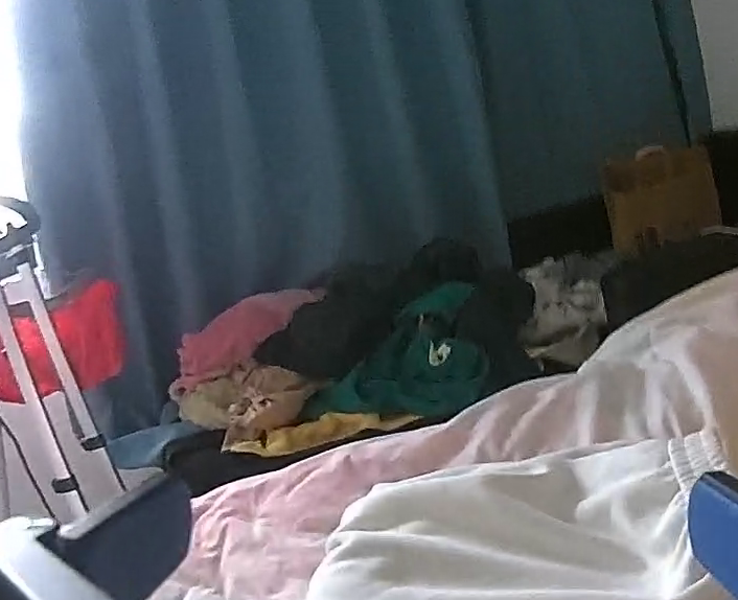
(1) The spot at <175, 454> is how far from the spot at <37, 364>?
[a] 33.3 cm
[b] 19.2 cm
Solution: a
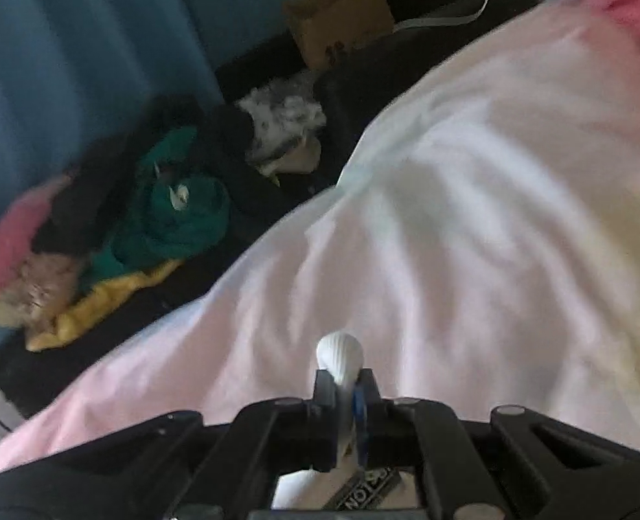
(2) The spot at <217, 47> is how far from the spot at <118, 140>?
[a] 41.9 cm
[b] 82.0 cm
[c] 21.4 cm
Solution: a
